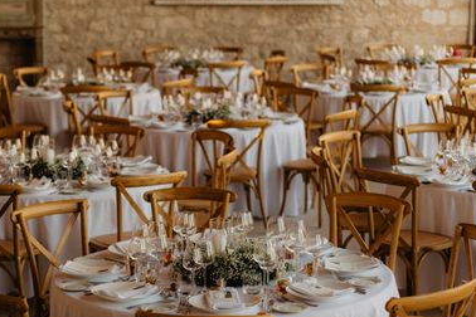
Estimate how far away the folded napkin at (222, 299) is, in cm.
449.2
